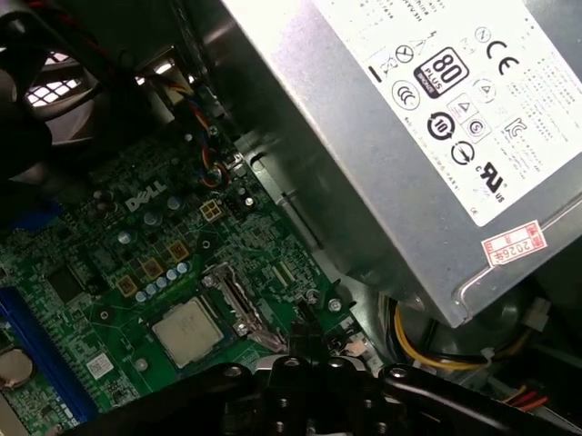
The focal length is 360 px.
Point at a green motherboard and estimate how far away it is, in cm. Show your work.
Location: (160, 253)
Opposite edges: (69, 365), (278, 211)
Span in the image = √((278 - 69)² + (365 - 211)²) = 260 px
Actual span ≈ 16.1 cm
Distance from the camera = focal length × actual span / span in the image = 360 × 16.1 / 260 = 22.3 cm
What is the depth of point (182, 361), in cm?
21.7
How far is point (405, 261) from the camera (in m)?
0.086
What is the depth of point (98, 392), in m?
0.219
